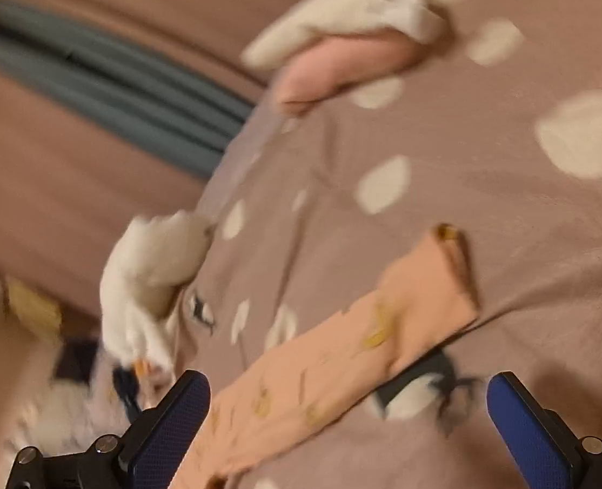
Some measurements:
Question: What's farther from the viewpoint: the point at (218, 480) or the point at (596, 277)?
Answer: The point at (218, 480).

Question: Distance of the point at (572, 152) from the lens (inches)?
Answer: About 7.0 in.

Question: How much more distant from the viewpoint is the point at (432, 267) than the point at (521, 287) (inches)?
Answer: About 1.8 in.

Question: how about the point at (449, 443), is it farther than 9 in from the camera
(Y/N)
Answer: N.

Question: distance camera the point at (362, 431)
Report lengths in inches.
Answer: About 9.2 in.

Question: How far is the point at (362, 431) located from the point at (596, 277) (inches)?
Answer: About 8.1 in.

